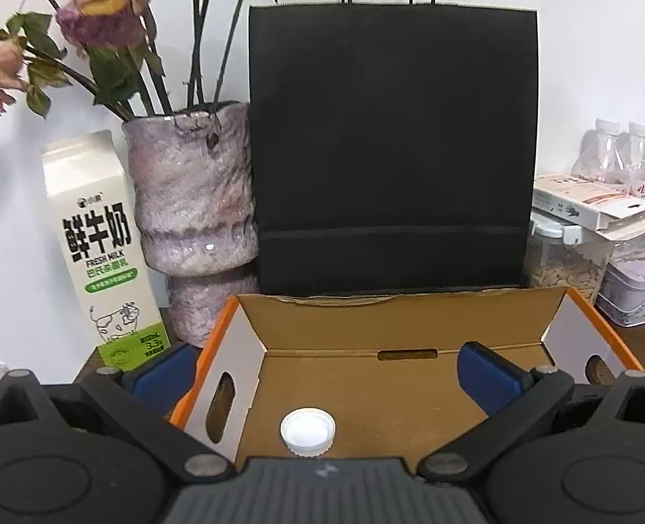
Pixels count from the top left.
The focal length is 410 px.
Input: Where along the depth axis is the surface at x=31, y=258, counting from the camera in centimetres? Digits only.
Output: 50
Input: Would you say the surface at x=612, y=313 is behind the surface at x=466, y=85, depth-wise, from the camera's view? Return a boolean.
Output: True
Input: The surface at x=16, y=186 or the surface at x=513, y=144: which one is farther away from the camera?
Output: surface at x=16, y=186
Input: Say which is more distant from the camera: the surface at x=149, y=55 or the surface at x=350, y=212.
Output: surface at x=350, y=212
